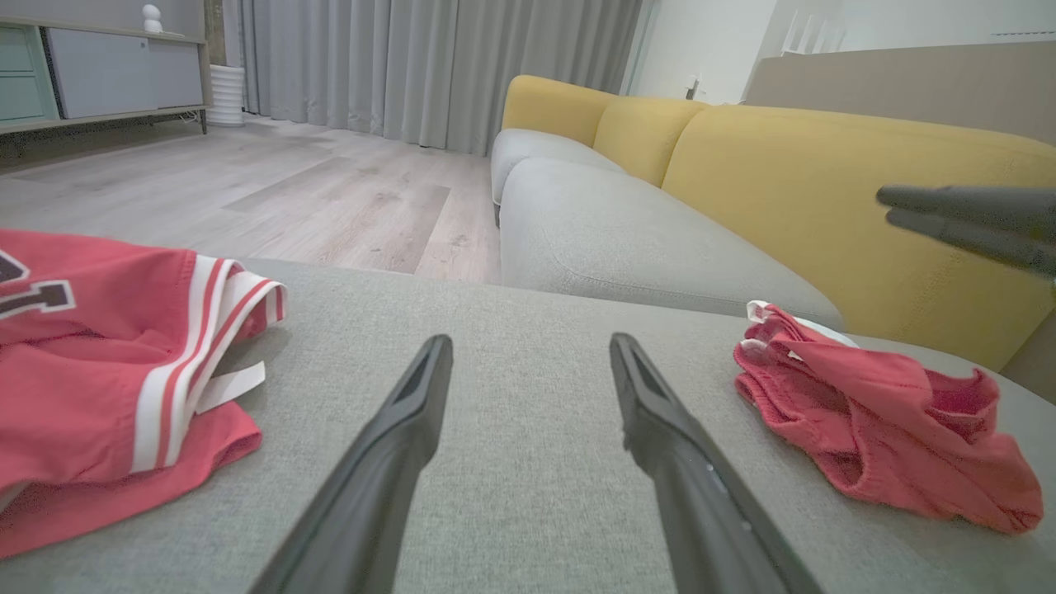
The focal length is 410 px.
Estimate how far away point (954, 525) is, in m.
0.225
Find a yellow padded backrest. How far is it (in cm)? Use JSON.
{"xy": [779, 170], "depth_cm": 98.4}
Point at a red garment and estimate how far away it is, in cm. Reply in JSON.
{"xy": [893, 421], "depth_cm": 21.5}
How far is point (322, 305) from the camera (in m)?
0.315
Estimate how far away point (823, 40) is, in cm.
153.5
